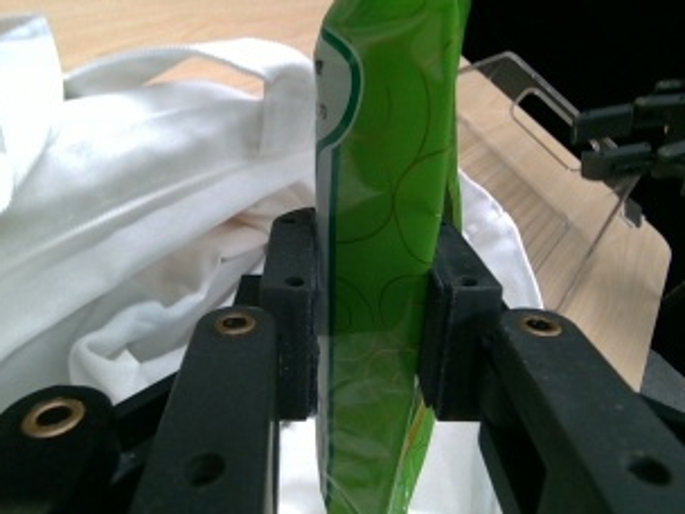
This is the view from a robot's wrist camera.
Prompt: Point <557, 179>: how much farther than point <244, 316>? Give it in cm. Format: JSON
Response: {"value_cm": 43.8}

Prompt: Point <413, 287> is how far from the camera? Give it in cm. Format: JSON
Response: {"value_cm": 9.0}

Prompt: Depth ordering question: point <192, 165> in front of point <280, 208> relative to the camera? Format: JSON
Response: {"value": true}

